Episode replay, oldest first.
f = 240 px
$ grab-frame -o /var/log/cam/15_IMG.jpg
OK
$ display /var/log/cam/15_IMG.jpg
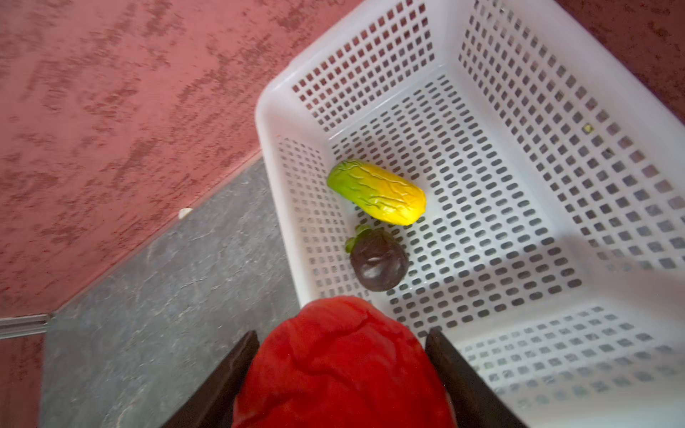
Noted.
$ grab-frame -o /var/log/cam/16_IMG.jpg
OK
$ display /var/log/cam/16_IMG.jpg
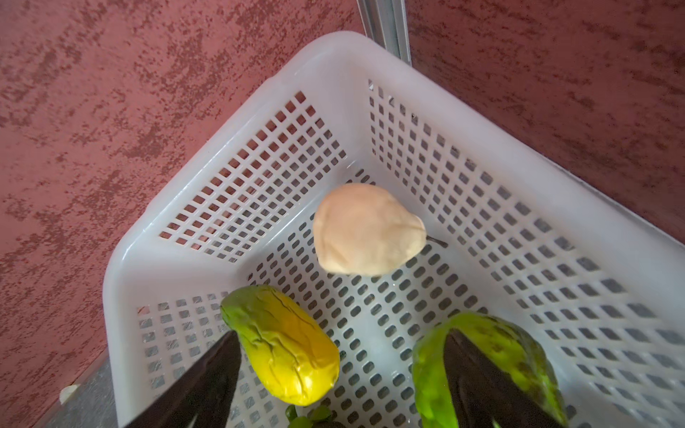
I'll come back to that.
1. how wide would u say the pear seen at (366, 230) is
8.5 cm
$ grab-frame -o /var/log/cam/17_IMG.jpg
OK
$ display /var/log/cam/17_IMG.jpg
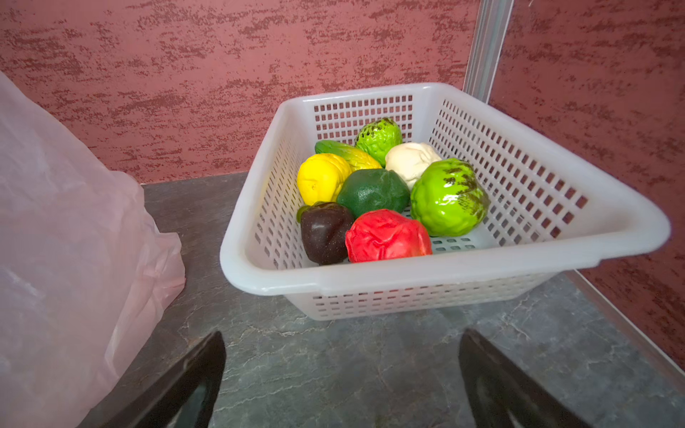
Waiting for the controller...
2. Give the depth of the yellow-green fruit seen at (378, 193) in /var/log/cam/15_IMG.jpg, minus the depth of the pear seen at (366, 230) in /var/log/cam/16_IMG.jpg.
8.8 cm
